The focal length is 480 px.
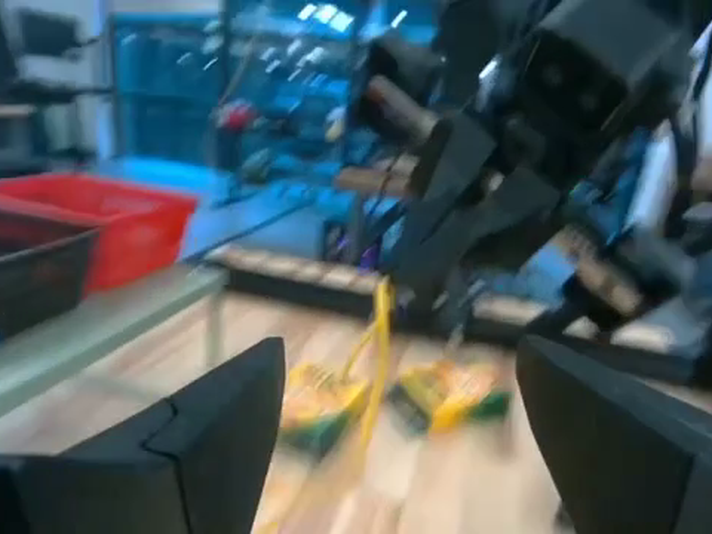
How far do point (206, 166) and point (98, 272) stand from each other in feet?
14.77

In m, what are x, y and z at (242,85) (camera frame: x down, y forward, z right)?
(-1.618, 4.301, -1.010)

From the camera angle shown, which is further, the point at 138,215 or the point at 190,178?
the point at 190,178

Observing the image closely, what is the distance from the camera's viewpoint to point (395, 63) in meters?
0.24

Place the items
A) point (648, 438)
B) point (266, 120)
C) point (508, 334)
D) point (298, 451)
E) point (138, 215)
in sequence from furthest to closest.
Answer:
point (266, 120)
point (508, 334)
point (298, 451)
point (138, 215)
point (648, 438)

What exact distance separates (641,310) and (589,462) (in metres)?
0.16

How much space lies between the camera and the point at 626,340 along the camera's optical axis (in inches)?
25.50

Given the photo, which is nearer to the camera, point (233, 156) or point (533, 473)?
point (533, 473)

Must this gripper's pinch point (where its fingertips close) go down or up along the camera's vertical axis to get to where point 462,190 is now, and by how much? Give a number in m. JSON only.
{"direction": "up", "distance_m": 0.054}

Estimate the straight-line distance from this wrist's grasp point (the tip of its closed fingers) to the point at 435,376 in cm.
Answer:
39.8

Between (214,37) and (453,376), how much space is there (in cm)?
453.7

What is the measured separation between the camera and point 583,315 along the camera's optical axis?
0.24 metres

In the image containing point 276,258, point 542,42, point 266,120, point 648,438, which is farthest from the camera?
point 266,120

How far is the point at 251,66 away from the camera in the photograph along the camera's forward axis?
4248 mm

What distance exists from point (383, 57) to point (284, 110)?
13.930 ft

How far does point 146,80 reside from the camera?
14.636 feet

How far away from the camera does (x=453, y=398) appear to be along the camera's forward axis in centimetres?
45.7

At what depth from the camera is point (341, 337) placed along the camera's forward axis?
2.013 ft

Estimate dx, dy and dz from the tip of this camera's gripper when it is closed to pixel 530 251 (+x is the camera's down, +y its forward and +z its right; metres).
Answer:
(-0.027, 0.115, 0.070)

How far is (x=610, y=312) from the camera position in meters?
0.23

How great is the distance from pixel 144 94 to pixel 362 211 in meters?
3.53

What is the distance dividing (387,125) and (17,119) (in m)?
4.05

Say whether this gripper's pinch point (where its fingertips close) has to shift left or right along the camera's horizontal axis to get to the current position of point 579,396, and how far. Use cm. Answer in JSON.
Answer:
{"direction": "right", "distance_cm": 2.6}

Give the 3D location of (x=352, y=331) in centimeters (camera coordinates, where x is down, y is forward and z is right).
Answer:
(8.5, 63.0, -0.5)

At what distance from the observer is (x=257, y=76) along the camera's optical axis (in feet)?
13.97

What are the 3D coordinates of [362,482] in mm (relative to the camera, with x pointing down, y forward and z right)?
(172, 380, 5)

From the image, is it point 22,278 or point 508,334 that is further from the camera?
point 508,334
